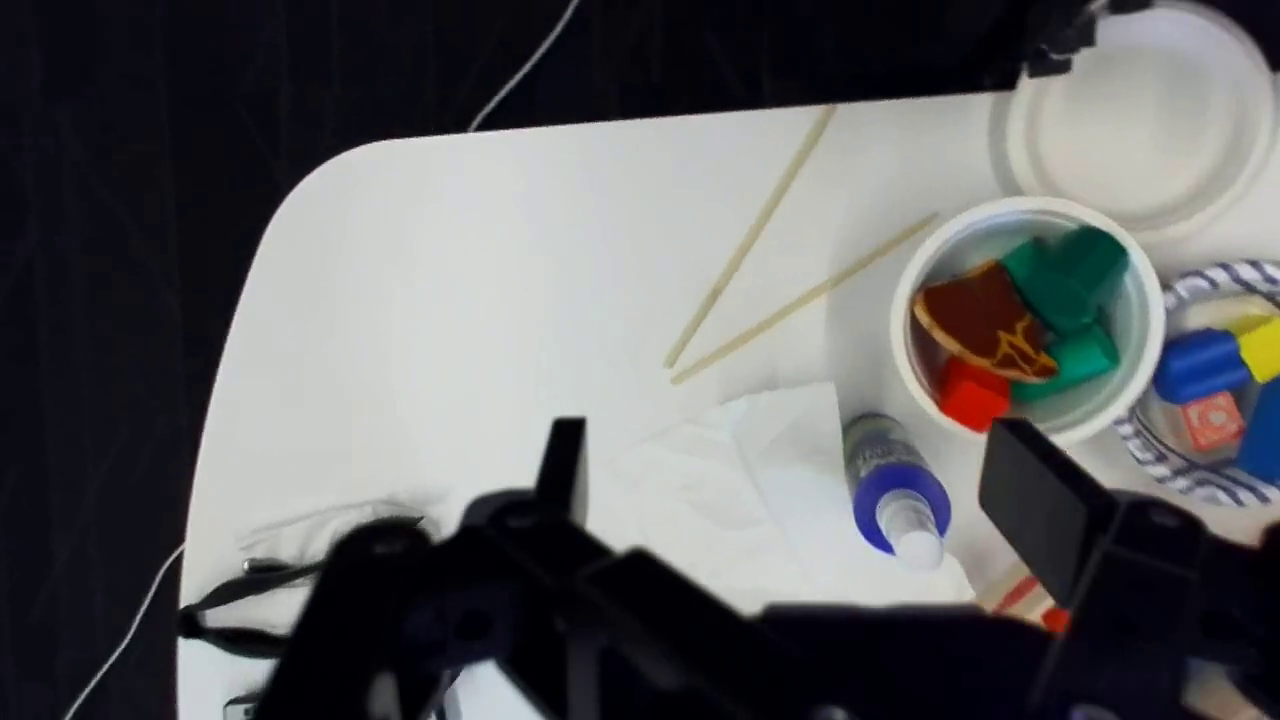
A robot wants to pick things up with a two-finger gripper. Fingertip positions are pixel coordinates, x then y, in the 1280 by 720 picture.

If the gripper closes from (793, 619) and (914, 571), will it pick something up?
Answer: No

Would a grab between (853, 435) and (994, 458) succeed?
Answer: No

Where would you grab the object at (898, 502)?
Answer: [[855, 553], [960, 480]]

